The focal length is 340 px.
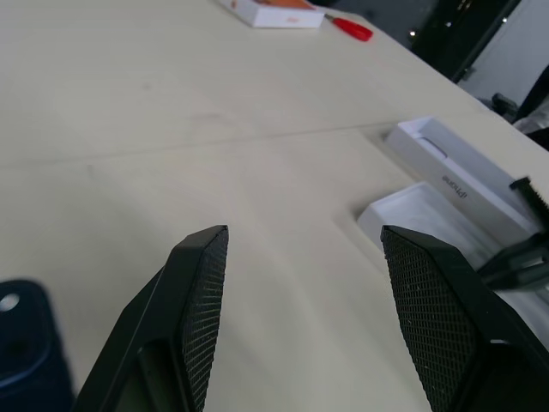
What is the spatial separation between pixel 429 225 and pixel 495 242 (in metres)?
0.079

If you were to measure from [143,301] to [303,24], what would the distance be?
629 millimetres

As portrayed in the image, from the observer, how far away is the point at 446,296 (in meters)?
0.066

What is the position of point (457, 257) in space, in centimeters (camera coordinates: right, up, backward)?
(4.0, -1.1, -7.4)

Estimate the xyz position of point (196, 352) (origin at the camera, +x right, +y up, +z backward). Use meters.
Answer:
(-0.015, -0.028, -0.066)

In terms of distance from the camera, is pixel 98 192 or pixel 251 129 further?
pixel 251 129

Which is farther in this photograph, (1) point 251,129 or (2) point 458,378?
(1) point 251,129

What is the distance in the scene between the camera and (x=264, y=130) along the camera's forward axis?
316 mm

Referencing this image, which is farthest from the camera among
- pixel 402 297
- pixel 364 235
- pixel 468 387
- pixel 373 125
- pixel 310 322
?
pixel 373 125

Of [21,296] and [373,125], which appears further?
[373,125]

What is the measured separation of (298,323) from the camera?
0.187 m

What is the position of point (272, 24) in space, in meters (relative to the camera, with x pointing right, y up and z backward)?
(-0.004, 0.287, -0.526)

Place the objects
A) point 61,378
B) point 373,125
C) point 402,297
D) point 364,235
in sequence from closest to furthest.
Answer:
point 402,297 < point 61,378 < point 364,235 < point 373,125

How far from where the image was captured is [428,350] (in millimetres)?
74

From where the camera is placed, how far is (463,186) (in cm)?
34.0

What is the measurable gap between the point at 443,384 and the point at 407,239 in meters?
0.034

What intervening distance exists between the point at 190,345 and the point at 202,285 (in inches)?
0.49

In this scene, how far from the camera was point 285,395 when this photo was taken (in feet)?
0.505

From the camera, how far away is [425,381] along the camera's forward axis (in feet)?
0.249

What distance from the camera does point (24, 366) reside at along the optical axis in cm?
12.7

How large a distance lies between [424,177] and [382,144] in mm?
58

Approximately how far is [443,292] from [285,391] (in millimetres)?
115

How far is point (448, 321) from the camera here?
0.215 feet
